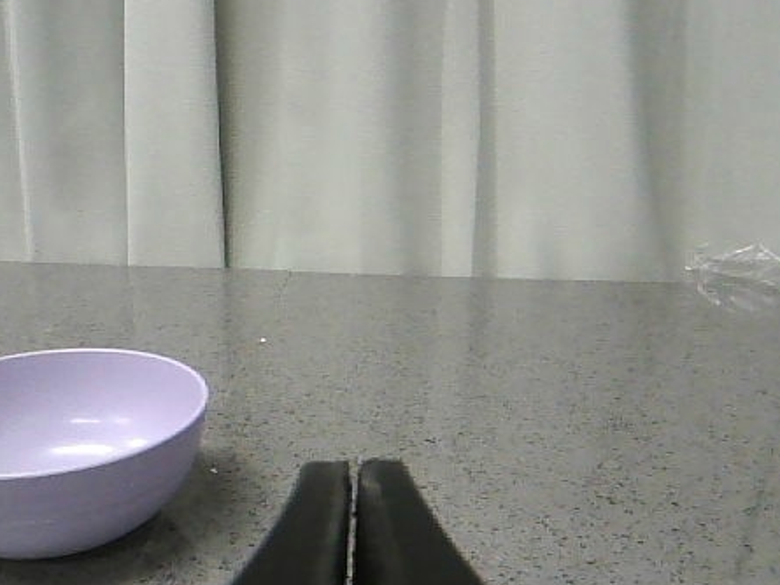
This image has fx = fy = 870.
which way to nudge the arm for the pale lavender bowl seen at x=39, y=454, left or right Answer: Left
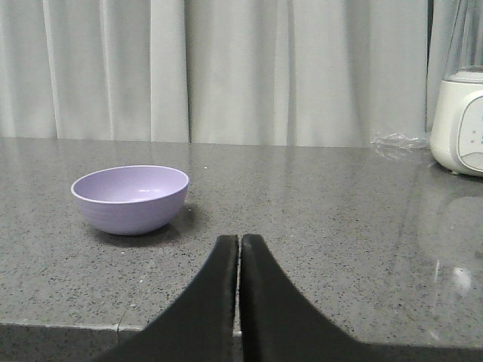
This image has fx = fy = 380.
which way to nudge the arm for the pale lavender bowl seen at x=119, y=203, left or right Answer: Left
